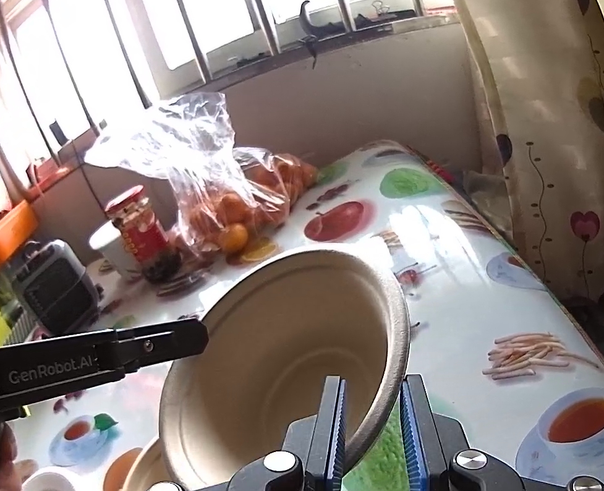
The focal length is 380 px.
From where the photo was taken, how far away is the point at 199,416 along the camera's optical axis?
0.555 ft

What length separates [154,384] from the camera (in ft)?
1.15

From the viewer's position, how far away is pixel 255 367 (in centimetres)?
19.2

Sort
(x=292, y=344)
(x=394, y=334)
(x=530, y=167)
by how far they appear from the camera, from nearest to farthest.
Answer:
(x=394, y=334) < (x=292, y=344) < (x=530, y=167)

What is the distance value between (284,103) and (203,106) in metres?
0.18

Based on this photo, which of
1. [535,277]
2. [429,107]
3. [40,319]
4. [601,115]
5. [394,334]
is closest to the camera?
[394,334]

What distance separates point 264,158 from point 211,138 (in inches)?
3.65

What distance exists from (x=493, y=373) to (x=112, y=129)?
61.7 cm

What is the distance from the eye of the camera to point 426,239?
1.214 ft

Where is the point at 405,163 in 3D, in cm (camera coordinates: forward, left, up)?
(54.1, -14.9, 12.4)

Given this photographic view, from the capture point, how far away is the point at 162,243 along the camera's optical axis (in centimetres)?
53.2

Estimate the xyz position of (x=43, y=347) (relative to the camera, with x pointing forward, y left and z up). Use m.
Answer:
(0.094, 0.081, -0.028)

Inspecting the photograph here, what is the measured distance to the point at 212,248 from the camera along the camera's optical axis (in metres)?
0.51

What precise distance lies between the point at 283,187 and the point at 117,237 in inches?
10.50

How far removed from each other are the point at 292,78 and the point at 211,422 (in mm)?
631

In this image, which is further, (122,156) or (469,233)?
(122,156)

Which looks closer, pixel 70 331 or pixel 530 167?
pixel 530 167

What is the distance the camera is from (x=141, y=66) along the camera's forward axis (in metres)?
0.70

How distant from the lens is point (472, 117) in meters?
0.67

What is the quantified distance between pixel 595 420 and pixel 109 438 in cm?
41.0

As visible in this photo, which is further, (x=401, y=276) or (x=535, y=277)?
(x=401, y=276)

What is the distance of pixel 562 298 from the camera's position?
0.43 metres

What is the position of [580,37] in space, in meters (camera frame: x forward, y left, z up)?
(0.310, -0.309, 0.263)
